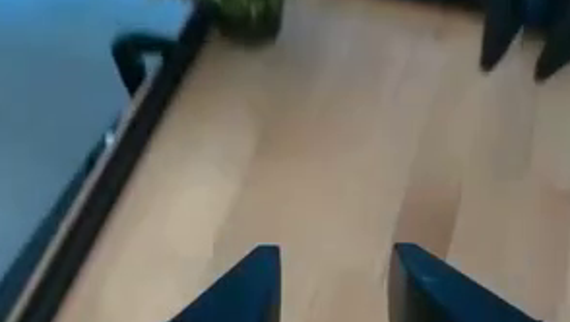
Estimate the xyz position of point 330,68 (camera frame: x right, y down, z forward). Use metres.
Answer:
(0.046, -0.095, 0.647)

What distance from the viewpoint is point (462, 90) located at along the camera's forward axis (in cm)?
62.1

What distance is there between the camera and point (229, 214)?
560 mm

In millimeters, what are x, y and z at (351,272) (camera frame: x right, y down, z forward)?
(55, 92, 521)

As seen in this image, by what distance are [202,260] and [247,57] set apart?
0.773 feet

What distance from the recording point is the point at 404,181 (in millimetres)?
567

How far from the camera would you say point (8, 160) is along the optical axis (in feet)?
5.73

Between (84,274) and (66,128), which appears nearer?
(84,274)

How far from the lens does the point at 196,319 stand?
7.5cm

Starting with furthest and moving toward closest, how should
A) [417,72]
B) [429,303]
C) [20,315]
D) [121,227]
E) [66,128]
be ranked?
1. [66,128]
2. [417,72]
3. [121,227]
4. [20,315]
5. [429,303]

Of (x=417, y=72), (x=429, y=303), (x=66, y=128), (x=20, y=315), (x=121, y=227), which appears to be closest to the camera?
(x=429, y=303)

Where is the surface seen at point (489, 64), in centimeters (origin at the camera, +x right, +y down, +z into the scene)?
(14.0, -6.6, 43.0)

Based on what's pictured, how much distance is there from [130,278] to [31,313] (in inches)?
3.25

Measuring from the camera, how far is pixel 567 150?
1.883 feet

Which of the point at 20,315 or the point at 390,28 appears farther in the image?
the point at 390,28

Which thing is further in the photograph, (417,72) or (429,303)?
(417,72)

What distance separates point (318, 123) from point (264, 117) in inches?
2.12

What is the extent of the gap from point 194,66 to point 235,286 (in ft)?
1.95

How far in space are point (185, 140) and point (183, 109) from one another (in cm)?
3.8

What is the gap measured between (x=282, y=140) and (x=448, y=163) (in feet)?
0.51

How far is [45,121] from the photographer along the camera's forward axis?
5.956 ft

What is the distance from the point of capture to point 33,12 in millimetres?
2089

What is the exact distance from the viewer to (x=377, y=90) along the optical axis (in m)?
0.63
